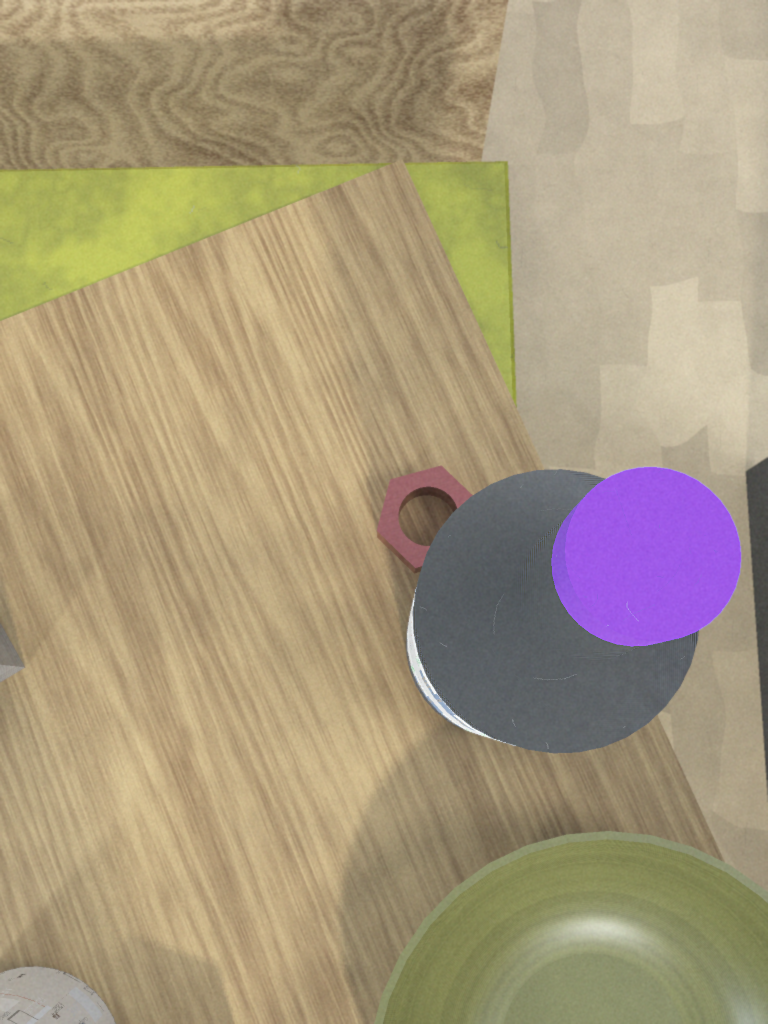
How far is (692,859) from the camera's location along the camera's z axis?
43.8 centimetres

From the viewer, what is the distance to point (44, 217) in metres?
0.531

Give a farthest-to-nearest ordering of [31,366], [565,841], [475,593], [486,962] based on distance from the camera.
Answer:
[31,366], [486,962], [565,841], [475,593]

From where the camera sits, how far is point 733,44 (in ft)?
4.622

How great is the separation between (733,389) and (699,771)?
430 mm

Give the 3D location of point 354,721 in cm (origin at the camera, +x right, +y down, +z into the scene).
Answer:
(-1.2, 8.8, 49.2)

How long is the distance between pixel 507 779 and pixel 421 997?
9.2cm

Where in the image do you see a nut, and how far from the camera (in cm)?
[401, 496], 48.7 cm

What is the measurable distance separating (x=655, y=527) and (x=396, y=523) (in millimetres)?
287

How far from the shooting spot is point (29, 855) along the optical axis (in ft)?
1.588

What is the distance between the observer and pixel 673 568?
20.0 cm

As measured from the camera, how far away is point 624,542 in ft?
0.658

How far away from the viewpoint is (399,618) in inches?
19.66

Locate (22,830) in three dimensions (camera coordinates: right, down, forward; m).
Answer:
(-0.149, 0.132, 0.486)

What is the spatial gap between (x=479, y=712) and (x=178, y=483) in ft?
0.802

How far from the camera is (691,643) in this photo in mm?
305

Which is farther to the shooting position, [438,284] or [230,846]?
[438,284]

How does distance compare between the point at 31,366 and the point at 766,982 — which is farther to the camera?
the point at 31,366
